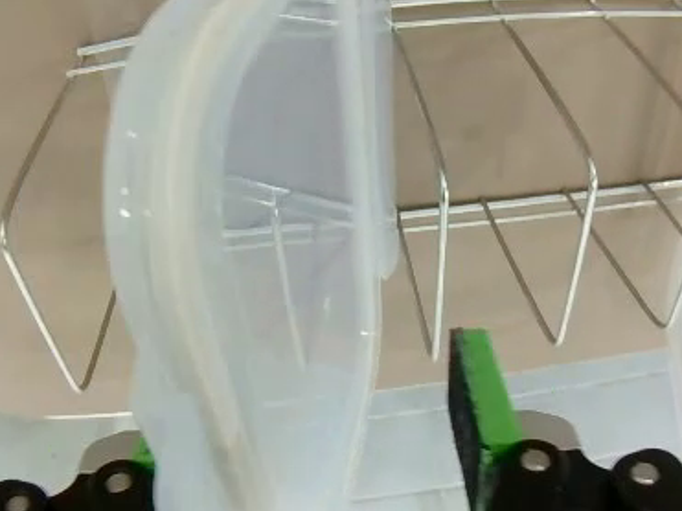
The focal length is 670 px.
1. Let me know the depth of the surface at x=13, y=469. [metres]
1.516 m
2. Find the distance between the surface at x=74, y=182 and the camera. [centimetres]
26.2 cm
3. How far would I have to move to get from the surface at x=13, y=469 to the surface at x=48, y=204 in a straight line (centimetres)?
154.6 cm
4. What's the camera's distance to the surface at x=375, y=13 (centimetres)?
22.2 cm
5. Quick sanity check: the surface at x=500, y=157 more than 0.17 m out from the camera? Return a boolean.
true
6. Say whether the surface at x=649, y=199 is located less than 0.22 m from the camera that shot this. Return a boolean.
false
